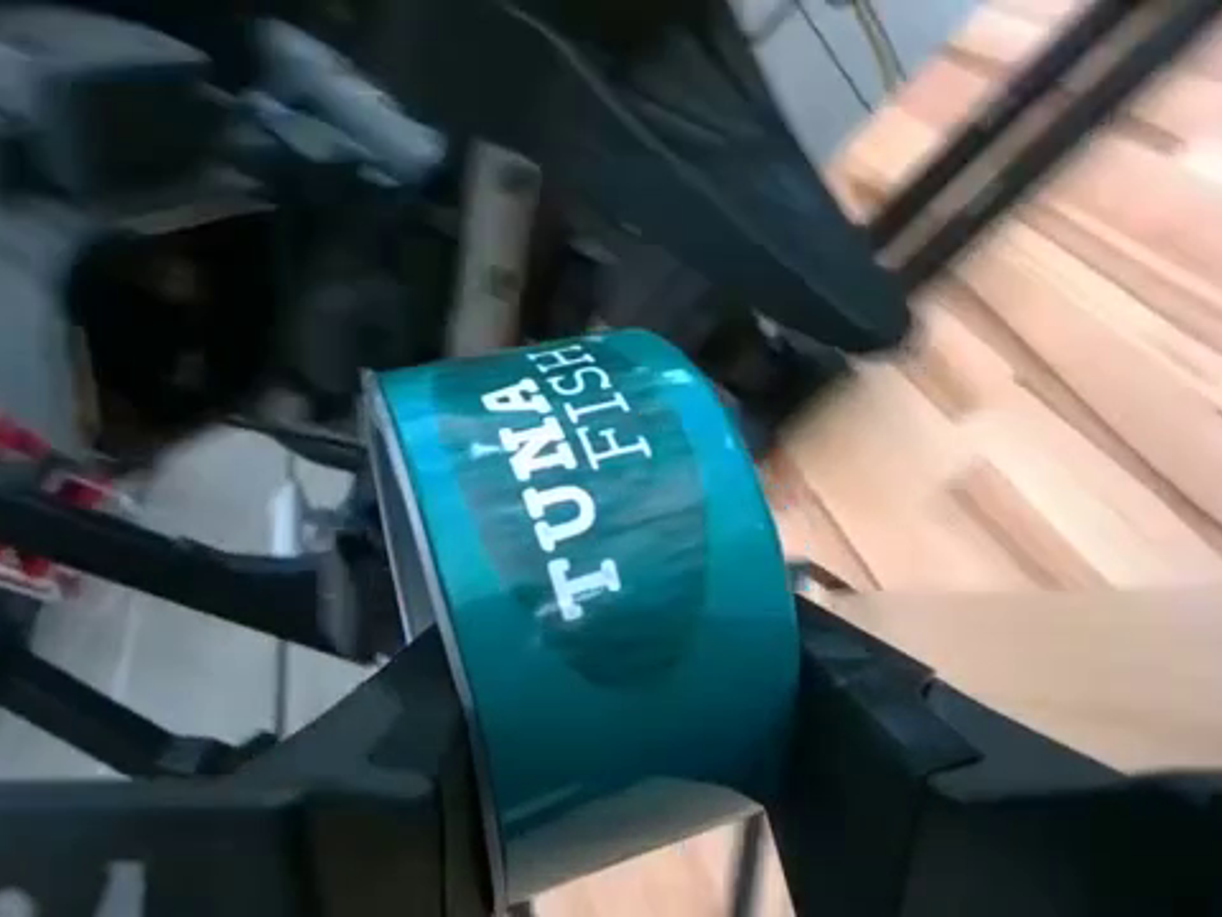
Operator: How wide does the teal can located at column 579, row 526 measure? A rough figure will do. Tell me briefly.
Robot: The estimated width of the teal can located at column 579, row 526 is 3 centimetres.
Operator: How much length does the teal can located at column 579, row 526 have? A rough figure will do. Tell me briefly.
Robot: Measured end to end, the teal can located at column 579, row 526 is approximately 6 centimetres.
